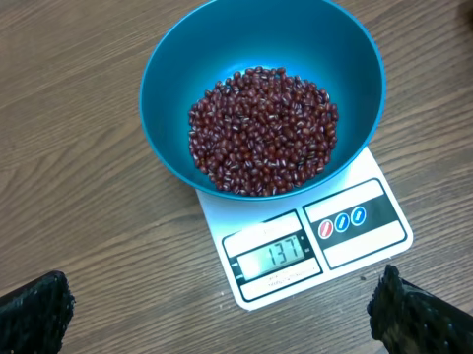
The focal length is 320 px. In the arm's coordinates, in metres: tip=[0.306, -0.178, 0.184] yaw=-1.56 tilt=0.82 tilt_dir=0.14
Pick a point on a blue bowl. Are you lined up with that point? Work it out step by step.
Blue bowl: at (236, 34)
Spot straight below the gripper: (256, 295)
Error right in the image ≈ -0.009 m
Error up in the image ≈ 0.209 m
Image right, in the arm's axes = (cos(yaw), sin(yaw)) = (cos(-1.56), sin(-1.56)) = (0.011, -1.000)
Image up, in the arm's axes = (-sin(yaw), cos(yaw)) = (1.000, 0.011)
Move = error right × image right + error up × image up = -0.009 × (0.011, -1.000) + 0.209 × (1.000, 0.011) = (0.209, 0.011) m
New position = tip + move = (0.306, -0.178) + (0.209, 0.011) = (0.515, -0.167) m
Length of the move = √(0.209² + 0.011²) = 0.209 m
Lined up (within 0.02 m)? 0.209 ≥ 0.02, so no
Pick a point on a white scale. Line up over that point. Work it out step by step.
White scale: at (296, 240)
Spot straight below the gripper: (256, 295)
Error right in the image ≈ 0.033 m
Error up in the image ≈ 0.043 m
Image right, in the arm's axes = (cos(yaw), sin(yaw)) = (cos(-1.56), sin(-1.56)) = (0.011, -1.000)
Image up, in the arm's axes = (-sin(yaw), cos(yaw)) = (1.000, 0.011)
Move = error right × image right + error up × image up = 0.033 × (0.011, -1.000) + 0.043 × (1.000, 0.011) = (0.043, -0.033) m
New position = tip + move = (0.306, -0.178) + (0.043, -0.033) = (0.349, -0.211) m
Length of the move = √(0.043² + (-0.033)²) = 0.054 m
Lined up before moving (within 0.02 m)? 0.054 ≥ 0.02, so no
